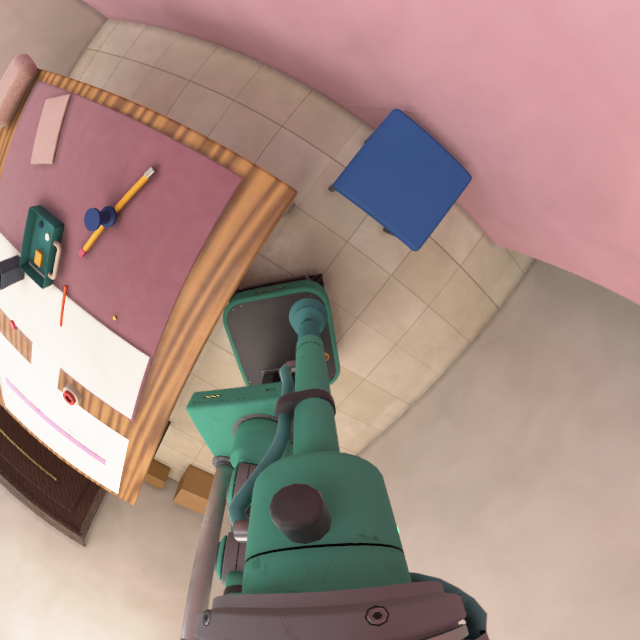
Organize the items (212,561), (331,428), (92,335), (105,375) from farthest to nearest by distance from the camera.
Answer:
1. (105,375)
2. (92,335)
3. (212,561)
4. (331,428)

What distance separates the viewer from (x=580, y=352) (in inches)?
34.31

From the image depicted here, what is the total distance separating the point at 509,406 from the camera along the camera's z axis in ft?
3.67

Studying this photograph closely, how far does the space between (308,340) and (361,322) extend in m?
1.36

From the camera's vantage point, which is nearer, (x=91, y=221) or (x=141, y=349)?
(x=91, y=221)

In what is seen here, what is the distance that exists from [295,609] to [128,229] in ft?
2.50

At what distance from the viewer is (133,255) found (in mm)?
578

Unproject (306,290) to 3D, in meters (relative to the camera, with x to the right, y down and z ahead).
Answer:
(-0.057, -0.125, 1.151)

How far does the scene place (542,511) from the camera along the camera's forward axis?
2.140 feet

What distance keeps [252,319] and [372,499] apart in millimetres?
1176

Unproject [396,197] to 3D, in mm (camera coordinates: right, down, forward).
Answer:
(254, -406, 823)

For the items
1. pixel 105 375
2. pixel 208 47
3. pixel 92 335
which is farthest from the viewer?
pixel 208 47

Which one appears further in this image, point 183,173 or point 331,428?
point 183,173

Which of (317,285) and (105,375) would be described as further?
(317,285)

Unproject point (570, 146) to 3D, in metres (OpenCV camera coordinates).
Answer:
(0.562, -0.389, 0.337)

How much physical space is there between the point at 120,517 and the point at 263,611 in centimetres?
273.2

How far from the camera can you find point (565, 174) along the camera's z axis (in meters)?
0.43

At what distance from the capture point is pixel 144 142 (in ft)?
1.52

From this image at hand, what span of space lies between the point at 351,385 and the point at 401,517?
0.90m

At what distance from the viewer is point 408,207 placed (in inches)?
32.96

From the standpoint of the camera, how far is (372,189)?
81.1 centimetres

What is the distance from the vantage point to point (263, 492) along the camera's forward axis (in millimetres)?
64

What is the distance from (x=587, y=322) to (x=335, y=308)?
1.36 meters
